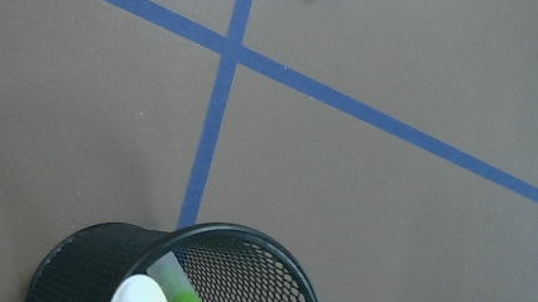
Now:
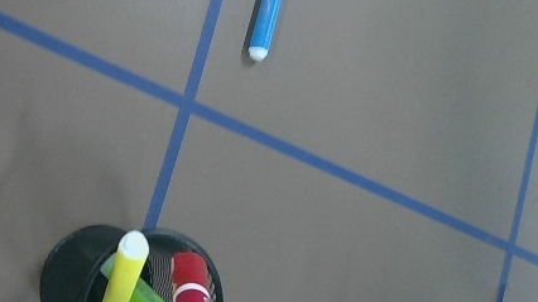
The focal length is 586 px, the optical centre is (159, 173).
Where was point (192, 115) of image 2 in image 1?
[239, 66]
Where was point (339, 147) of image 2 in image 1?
[428, 111]
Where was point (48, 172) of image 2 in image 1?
[35, 147]
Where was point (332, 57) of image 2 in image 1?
out of view
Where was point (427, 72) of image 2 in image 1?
[528, 16]
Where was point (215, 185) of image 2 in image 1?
[272, 164]
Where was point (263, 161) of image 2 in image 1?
[334, 130]
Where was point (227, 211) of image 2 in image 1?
[290, 201]
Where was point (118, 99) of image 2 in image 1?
[134, 40]
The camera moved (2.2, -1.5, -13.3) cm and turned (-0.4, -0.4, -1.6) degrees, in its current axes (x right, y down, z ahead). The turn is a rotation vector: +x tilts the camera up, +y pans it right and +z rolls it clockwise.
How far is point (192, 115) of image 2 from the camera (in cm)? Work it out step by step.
Same point in image 1: (239, 66)
Lens distortion: small
Without the rotation = (239, 66) rotated by (0.4, 0.4, 1.6) degrees = (246, 64)
Disparity in x = 246 - 192 = 54 px
Pixels from centre = 246 - 159 = 87 px
Depth = (focal length · move right - pixels from centre · move ahead) / disparity = (586 · 2.2 - 87 · (-13.3)) / 54 = (1289.2 - (-1157.1)) / 54 = 2446.3 / 54 = 45.3 cm
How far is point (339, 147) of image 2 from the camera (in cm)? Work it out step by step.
Same point in image 1: (428, 111)
Lens distortion: small
Without the rotation = (428, 111) rotated by (0.4, 0.4, 1.6) degrees = (435, 114)
Disparity in x = 435 - 339 = 96 px
Pixels from centre = 435 - 159 = 276 px
Depth = (focal length · move right - pixels from centre · move ahead) / disparity = (586 · 2.2 - 276 · (-13.3)) / 96 = (1289.2 - (-3670.8)) / 96 = 4960 / 96 = 51.7 cm
